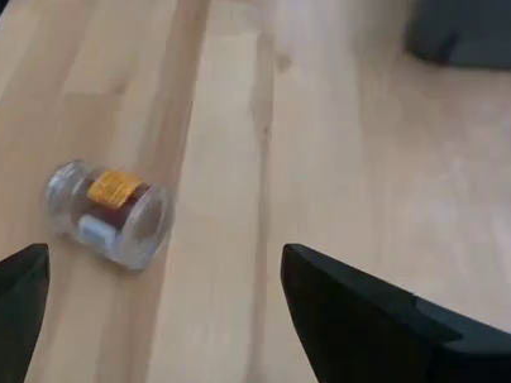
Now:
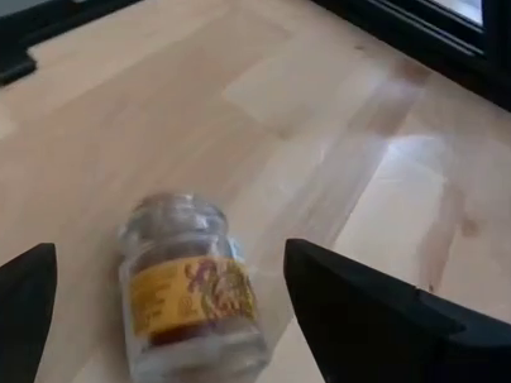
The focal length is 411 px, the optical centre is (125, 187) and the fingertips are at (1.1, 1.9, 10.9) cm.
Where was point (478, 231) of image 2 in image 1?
[291, 61]
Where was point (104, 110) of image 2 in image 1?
out of view
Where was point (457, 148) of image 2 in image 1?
[257, 1]
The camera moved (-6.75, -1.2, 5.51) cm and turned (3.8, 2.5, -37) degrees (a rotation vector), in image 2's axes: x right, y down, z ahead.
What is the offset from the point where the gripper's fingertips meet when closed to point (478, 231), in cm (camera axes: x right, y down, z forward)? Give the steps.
Match in image 1: (291, 61)
Lens distortion: small
Without the rotation = (291, 61) rotated by (-3.8, -2.5, 37) degrees = (303, 206)
Disparity in x = 303 - 478 = -175 px
Pixels from centre = 303 - 125 = 178 px
Depth = (focal length * move right - pixels from centre * move ahead) / disparity = (411 * (-6.75) - 178 * 5.51) / (-175) = (-2774.25 - 980.78) / (-175) = -3755.03 / (-175) = 21.5 cm
Right of the camera: about 18.7 cm
Down from the camera: about 2.3 cm
Offset = (right, down, depth) - fingertips = (18.7, 2.3, 21.5) - (1.1, 1.9, 10.9) = (17.6, 0.4, 10.6) cm
Between the fingers? no
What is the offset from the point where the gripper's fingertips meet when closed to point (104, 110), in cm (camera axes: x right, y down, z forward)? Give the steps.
Match in image 1: out of view, so can't triangulate
Estimated depth: about 20.8 cm
Right of the camera = (x - centre x) * depth / focal length = (104 - 125) * 20.8 / 411 = -1.1 cm
Down from the camera = (y - centre y) * depth / focal length = (110 - 187) * 20.8 / 411 = -3.9 cm
Offset = (right, down, depth) - fingertips = (-1.1, -3.9, 20.8) - (1.1, 1.9, 10.9) = (-2.2, -5.8, 9.9) cm
Between the fingers? no
